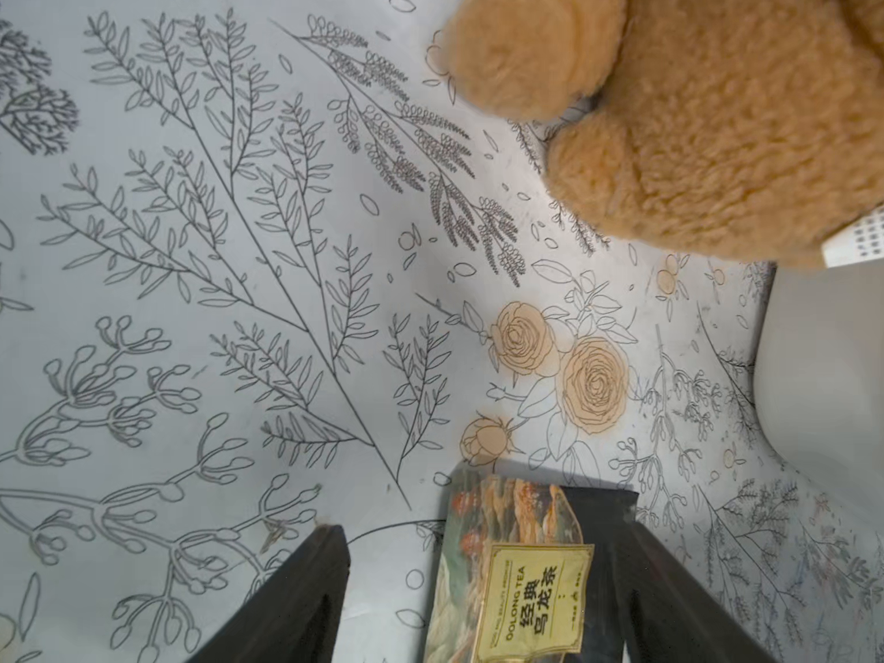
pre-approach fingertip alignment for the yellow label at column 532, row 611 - 22 millimetres to the right / 63 millimetres down
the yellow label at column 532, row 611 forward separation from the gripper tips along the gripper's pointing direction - 18 millimetres
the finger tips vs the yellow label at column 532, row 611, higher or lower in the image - higher
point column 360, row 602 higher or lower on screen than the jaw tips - lower
